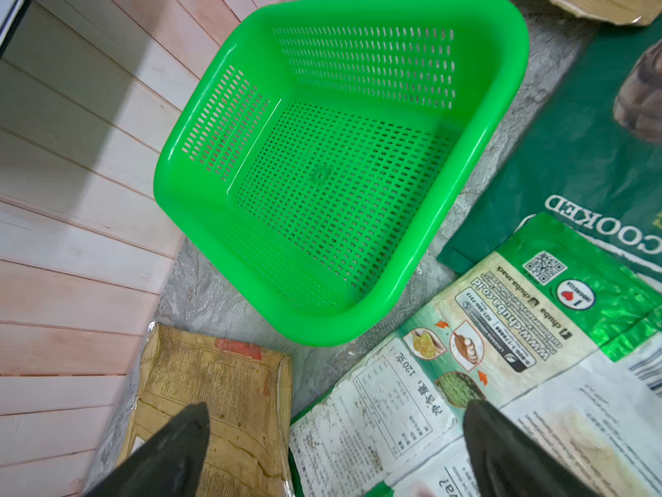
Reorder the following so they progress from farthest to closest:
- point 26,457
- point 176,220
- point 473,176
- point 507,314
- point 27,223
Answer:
point 26,457 > point 27,223 > point 176,220 > point 473,176 > point 507,314

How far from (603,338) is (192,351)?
0.399 metres

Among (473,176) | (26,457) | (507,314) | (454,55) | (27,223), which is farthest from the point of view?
(26,457)

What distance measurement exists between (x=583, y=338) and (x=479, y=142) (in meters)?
0.133

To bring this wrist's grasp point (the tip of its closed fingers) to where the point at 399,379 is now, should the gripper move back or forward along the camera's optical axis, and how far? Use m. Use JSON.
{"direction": "forward", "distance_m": 0.136}

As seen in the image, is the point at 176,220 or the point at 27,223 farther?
the point at 27,223

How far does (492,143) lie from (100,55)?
0.496m

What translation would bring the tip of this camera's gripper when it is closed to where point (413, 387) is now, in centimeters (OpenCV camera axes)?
(6.5, 5.4, 12.9)

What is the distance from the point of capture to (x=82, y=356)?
1.384ft

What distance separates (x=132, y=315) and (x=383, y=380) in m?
0.433

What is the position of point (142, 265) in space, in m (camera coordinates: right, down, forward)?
(-0.307, 0.026, 0.460)

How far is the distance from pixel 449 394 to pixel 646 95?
24.2cm

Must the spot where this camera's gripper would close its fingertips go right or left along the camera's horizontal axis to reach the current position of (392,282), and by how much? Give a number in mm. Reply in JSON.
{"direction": "right", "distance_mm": 33}

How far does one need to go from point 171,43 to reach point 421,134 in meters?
0.412

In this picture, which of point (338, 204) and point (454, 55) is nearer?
point (454, 55)

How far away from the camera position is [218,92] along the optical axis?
0.372 metres

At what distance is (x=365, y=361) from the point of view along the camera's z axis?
244 mm

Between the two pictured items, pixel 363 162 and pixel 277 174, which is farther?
pixel 277 174

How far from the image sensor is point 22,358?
0.374 m

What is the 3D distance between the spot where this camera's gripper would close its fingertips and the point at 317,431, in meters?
0.176

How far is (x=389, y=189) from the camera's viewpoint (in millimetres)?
288

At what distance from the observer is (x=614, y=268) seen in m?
0.173

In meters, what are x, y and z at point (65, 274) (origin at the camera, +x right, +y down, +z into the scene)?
(-0.368, 0.034, 0.393)

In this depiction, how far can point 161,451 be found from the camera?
71mm

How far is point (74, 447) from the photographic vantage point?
1.413 feet

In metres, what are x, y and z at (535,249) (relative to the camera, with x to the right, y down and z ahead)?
(0.149, 0.001, 0.199)

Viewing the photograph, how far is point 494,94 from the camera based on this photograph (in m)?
0.165
